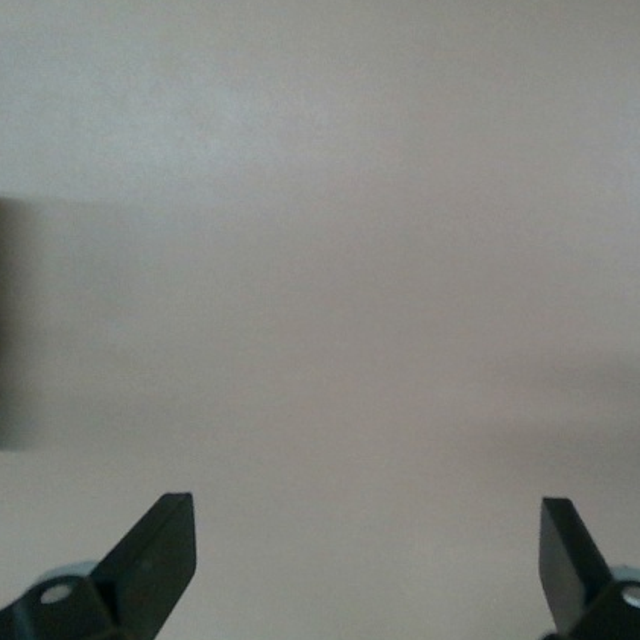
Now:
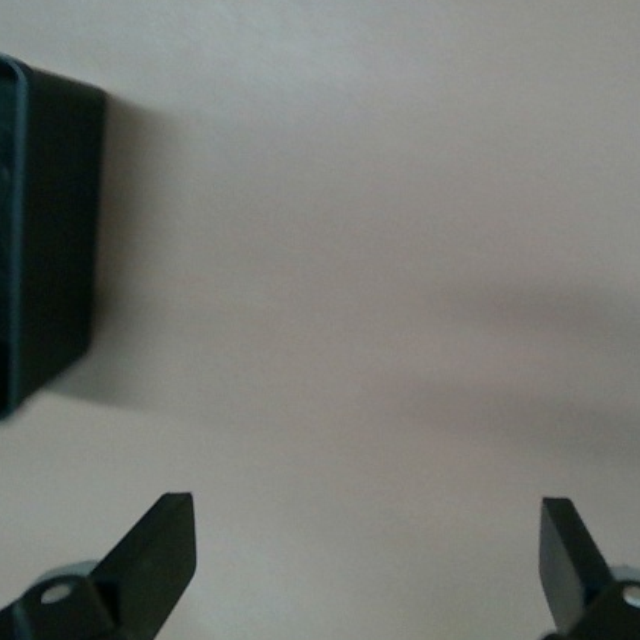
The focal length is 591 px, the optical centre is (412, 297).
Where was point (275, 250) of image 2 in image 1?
[127, 297]
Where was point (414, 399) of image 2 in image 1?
[256, 405]
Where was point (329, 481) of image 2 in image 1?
[198, 488]
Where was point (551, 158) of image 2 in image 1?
[329, 197]
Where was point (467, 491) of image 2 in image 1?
[314, 480]
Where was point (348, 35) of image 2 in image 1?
[160, 125]
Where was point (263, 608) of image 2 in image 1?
hidden
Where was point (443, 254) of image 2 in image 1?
[259, 283]
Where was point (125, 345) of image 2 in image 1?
[12, 394]
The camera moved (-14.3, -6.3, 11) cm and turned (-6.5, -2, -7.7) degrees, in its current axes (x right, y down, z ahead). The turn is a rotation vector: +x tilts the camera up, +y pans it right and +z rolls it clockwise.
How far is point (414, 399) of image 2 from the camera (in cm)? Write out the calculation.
Match in image 1: (256, 405)
Lens distortion: small
With the camera's turn undone = (256, 405) rotated by (6.5, 2, 7.7) degrees = (271, 316)
Shift in x = 271 − 414 = -143 px
Pixels from centre = 271 − 412 = -141 px
Depth = (focal length × move right − pixels from centre × move ahead) / shift = (591 × (-14.3) − (-141) × 11) / (-143) = (-8451.3 − (-1551)) / (-143) = -6900.3 / (-143) = 48.3 cm
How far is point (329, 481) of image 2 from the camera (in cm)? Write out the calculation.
Match in image 1: (198, 488)
Lens distortion: small
With the camera's turn undone = (198, 488) rotated by (6.5, 2, 7.7) degrees = (208, 387)
Shift in x = 208 − 329 = -121 px
Pixels from centre = 208 − 412 = -204 px
Depth = (focal length × move right − pixels from centre × move ahead) / shift = (591 × (-14.3) − (-204) × 11) / (-121) = (-8451.3 − (-2244)) / (-121) = -6207.3 / (-121) = 51.3 cm
